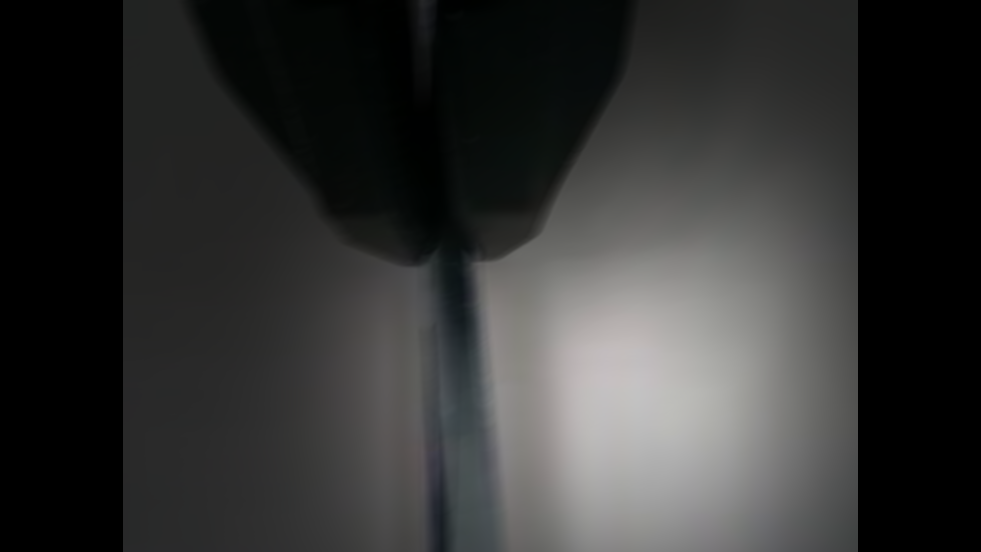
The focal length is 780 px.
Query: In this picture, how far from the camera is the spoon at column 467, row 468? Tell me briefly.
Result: About 4.4 inches from the camera.
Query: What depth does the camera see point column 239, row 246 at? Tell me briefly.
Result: 4.4 inches or so.
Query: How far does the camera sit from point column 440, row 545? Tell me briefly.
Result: 4.4 inches.
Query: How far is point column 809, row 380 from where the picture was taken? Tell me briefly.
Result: 4.2 inches or so.
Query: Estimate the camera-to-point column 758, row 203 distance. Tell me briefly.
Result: Roughly 4.0 inches.
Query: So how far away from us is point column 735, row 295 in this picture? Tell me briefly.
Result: Around 4.1 inches.
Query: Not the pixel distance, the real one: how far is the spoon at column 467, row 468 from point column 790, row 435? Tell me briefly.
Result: Approximately 1.8 inches.
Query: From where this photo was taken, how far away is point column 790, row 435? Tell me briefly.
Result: Depth: 4.3 inches.
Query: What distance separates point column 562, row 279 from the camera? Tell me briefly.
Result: The depth is 4.2 inches.
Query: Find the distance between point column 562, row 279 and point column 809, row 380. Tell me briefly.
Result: approx 1.5 inches
